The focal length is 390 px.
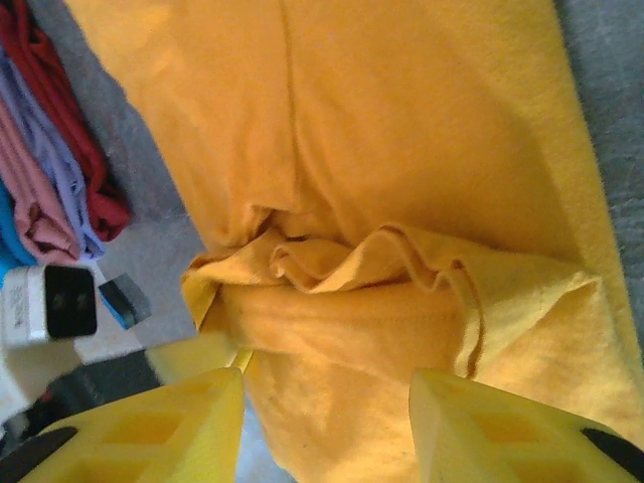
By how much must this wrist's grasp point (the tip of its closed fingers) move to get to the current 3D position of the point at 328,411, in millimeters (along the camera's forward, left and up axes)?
(99, -1, -50)

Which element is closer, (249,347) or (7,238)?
(249,347)

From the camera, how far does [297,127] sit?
13.9cm

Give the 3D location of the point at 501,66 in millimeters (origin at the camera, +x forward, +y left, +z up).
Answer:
(97, -43, 42)

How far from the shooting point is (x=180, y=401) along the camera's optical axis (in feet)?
0.237

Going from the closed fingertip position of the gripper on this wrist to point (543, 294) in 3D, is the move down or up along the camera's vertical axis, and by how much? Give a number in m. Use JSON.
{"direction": "up", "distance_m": 0.021}

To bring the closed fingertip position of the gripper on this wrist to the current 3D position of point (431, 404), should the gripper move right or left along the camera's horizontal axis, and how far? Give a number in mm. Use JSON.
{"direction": "right", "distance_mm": 20}

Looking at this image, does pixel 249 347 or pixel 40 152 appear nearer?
pixel 249 347

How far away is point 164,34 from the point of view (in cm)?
17.4

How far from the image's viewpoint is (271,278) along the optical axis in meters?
0.174

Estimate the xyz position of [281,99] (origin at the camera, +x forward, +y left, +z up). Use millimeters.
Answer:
(138, 16, 49)

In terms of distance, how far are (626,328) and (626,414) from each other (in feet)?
0.099

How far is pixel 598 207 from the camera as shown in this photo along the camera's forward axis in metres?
0.095

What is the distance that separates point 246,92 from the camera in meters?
0.150

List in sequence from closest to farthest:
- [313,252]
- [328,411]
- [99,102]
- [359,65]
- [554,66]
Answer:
[554,66]
[359,65]
[313,252]
[328,411]
[99,102]

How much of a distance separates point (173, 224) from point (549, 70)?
0.871 feet

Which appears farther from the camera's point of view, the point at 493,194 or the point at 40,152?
the point at 40,152

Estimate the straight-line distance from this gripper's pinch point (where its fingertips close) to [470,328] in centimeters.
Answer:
3.8

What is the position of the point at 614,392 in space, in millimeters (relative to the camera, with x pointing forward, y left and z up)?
(111, -82, -44)

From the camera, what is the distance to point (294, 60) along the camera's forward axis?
13.0 cm

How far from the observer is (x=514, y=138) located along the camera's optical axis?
0.330 ft

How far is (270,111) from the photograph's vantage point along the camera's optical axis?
0.145m

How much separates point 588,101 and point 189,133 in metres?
0.167

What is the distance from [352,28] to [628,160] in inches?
3.14

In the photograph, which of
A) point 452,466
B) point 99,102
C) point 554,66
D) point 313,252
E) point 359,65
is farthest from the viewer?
point 99,102

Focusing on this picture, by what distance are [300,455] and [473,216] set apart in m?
0.180

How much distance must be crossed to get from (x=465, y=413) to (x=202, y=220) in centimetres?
19.6
